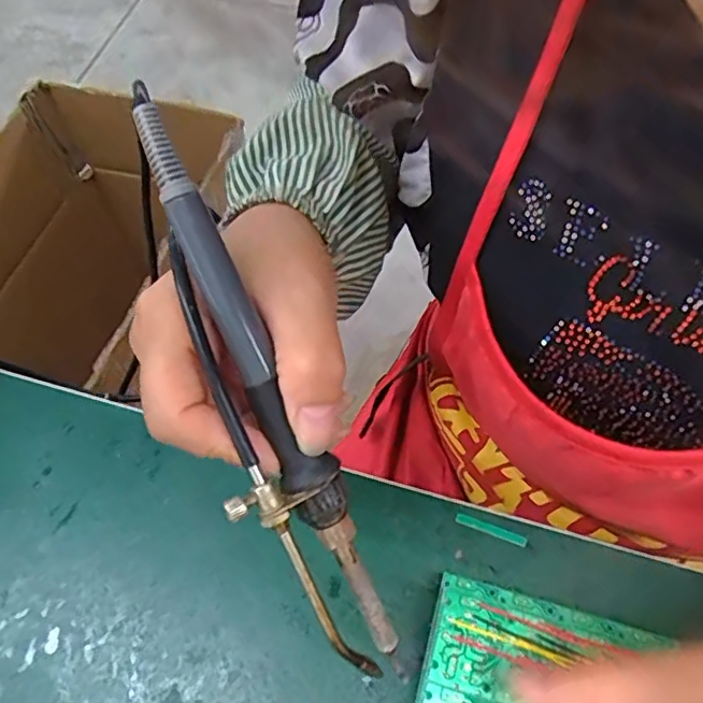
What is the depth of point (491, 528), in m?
0.308
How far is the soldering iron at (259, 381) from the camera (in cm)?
20.6
